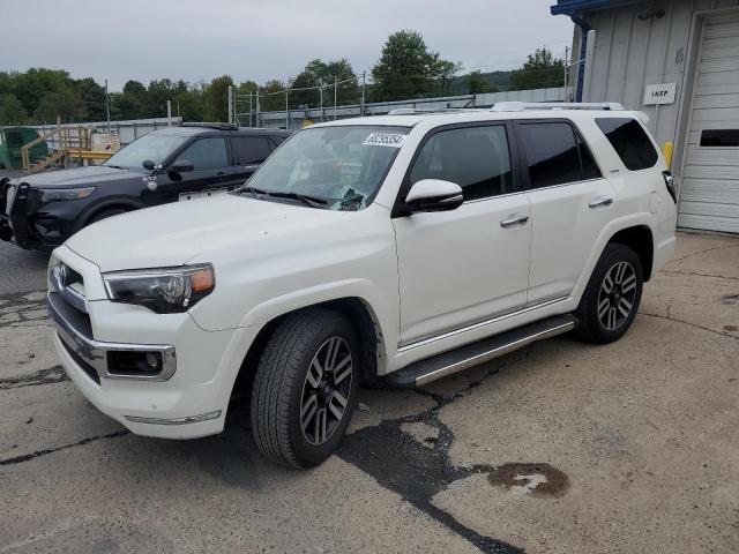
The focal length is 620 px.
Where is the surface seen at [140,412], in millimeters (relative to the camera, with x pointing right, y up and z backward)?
(-1010, -598, -2711)

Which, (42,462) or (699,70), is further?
(699,70)

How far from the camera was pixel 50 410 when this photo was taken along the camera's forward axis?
12.5 feet

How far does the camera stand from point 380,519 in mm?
2799

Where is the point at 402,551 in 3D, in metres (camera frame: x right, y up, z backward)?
(0.14, -1.16, -2.59)

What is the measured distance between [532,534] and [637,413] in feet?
4.82

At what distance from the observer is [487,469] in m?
3.20

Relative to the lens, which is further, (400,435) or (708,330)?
(708,330)

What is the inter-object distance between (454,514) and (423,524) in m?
0.17

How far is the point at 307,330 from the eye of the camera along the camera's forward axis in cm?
299

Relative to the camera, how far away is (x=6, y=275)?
729 cm

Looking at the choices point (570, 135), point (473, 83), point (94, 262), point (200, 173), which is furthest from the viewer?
point (473, 83)

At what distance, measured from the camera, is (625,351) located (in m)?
4.80

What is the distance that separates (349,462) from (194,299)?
4.17ft

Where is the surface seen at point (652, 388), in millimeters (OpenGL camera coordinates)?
(1907, -749, -4137)

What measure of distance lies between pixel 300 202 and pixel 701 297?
4617mm

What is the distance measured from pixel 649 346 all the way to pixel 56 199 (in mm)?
6316

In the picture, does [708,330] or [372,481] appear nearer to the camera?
[372,481]

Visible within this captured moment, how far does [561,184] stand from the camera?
170 inches

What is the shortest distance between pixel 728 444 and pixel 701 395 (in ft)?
2.20

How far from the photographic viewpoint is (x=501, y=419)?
372 cm

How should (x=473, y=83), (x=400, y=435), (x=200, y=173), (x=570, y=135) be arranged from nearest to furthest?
(x=400, y=435), (x=570, y=135), (x=200, y=173), (x=473, y=83)

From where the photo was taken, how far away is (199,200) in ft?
13.4
